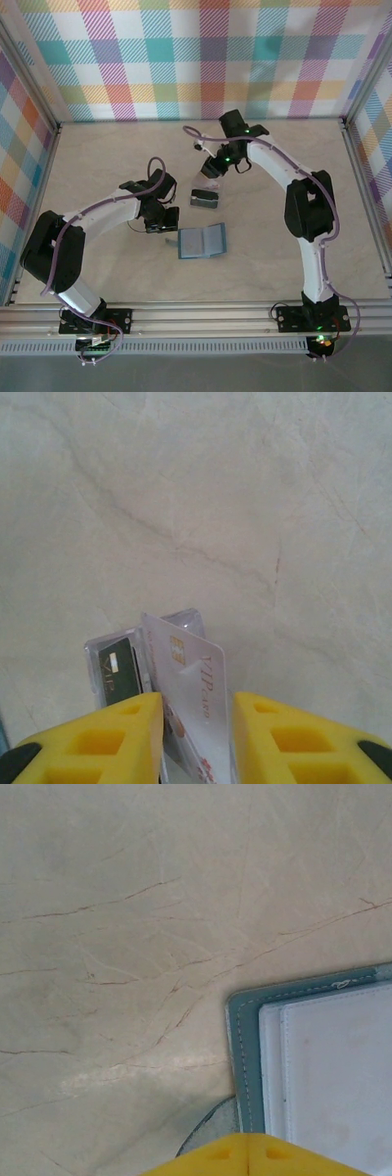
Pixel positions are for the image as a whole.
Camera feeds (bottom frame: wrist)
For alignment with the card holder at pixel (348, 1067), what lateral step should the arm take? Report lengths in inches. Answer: From here, 1.5 inches to the right.
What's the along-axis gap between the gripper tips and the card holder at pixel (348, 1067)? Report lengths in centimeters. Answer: 5.3 centimeters along the approach axis.
